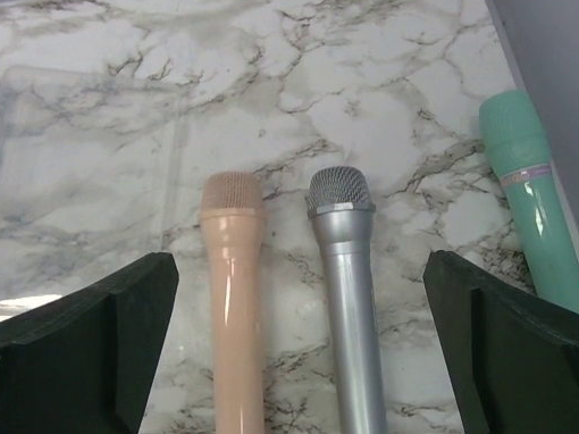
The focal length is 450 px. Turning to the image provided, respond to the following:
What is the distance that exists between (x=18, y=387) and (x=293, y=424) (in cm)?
27.4

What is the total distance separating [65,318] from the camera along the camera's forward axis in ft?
0.307

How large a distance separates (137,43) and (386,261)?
0.934 feet

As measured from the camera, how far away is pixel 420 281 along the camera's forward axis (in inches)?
13.21

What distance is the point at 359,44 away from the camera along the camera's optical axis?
38.4 cm

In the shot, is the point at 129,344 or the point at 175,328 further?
the point at 175,328

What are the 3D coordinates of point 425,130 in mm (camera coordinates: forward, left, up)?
(363, -113, 72)

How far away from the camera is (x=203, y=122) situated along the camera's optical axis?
0.374 metres

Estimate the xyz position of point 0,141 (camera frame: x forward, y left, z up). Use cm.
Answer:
(37.3, 23.5, 6.2)

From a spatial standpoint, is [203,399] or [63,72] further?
[63,72]

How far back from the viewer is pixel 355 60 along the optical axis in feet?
1.249

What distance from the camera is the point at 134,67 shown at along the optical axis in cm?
38.9

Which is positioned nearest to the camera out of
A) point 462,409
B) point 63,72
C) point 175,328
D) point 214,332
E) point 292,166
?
point 462,409

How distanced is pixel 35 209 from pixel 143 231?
3.51 inches

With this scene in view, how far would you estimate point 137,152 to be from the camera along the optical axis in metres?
0.371

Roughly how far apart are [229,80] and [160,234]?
14.2 cm

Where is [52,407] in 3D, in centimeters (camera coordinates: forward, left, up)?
(8.5, 4.3, -3.5)

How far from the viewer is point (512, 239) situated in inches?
13.33

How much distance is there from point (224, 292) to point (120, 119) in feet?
0.586

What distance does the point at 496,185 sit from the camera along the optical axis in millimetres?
349

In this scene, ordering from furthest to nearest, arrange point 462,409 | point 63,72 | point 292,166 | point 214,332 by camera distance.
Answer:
point 63,72 → point 292,166 → point 214,332 → point 462,409

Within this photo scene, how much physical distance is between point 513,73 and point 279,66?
20.6 centimetres

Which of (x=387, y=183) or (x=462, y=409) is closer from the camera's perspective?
(x=462, y=409)
